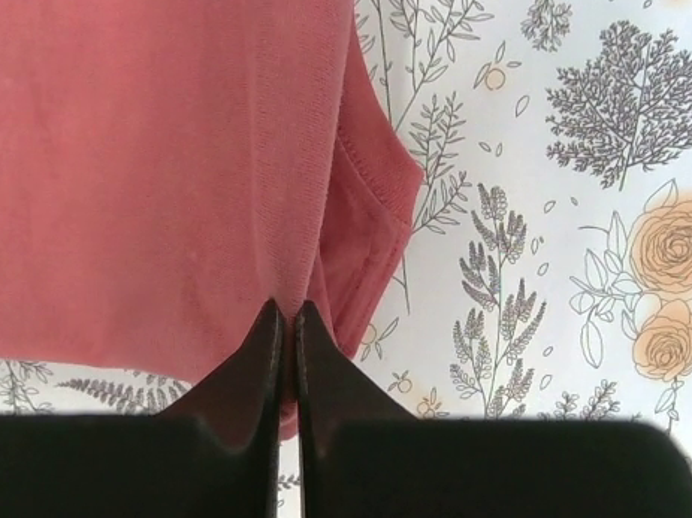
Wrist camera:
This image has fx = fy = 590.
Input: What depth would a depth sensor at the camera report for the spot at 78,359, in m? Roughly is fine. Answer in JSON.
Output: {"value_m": 0.21}
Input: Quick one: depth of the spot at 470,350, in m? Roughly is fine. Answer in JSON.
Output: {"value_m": 0.24}
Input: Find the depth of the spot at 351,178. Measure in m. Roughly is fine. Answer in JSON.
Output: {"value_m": 0.19}
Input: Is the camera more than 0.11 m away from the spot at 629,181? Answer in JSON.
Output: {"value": true}
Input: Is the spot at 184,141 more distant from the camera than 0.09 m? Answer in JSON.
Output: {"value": true}
